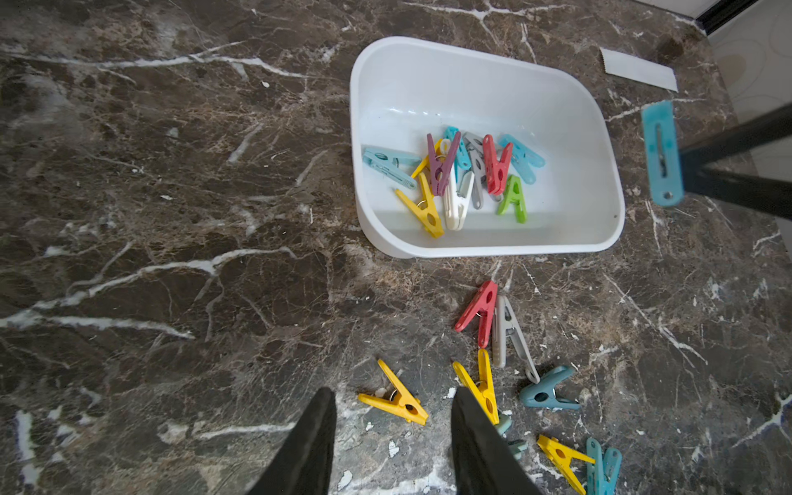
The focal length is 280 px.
[request] Camera view: the red peg at (482, 305) left or right of the gripper? Tell me briefly.
[reply] The red peg at (482, 305)? right.
[request] In 3D, how far are the fingertips from the purple clothespin? Tell me briefly.
[reply] It's 19.2cm.
[request] Vertically, in the gripper's view, how far is the yellow peg at (402, 406) from the jaws' center line? Tell me briefly.
[reply] Jog 10.8cm down.
[request] Estimate depth: the red peg at (482, 305). Tell me briefly.
[reply] I'd estimate 24.7cm.
[request] Is the gripper going to be short of the yellow peg at (402, 406) even after moving 5cm in the direction it points?
[reply] Yes.
[request] How far sideways must you move the gripper to be aligned with the yellow peg at (402, 406)? Tell me briefly.
[reply] Looks like 0.8cm to the right.
